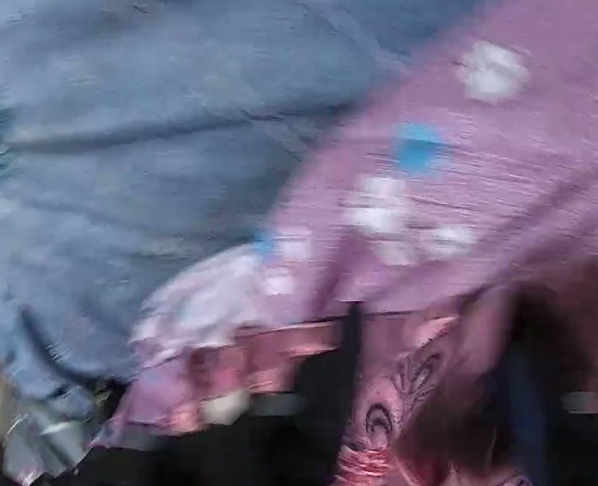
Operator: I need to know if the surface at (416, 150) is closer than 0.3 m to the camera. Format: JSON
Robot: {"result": true}
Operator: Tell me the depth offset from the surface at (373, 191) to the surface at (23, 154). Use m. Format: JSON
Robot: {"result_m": 0.148}
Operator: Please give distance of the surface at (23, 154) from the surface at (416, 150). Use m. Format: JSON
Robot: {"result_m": 0.349}
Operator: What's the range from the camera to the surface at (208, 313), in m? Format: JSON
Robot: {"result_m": 0.365}
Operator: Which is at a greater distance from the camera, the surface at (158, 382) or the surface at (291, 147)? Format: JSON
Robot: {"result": "surface at (158, 382)"}
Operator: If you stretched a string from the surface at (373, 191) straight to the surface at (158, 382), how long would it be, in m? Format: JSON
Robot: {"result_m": 0.321}
